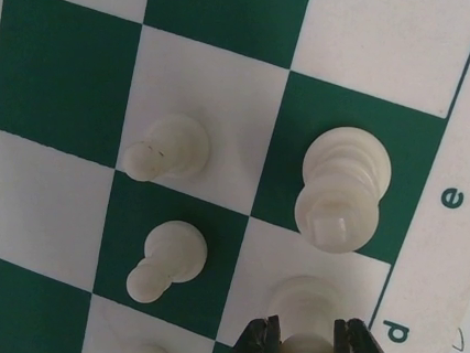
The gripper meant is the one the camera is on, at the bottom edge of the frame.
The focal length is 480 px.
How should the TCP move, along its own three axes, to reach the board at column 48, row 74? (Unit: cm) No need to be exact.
left 7, up 4, forward 5
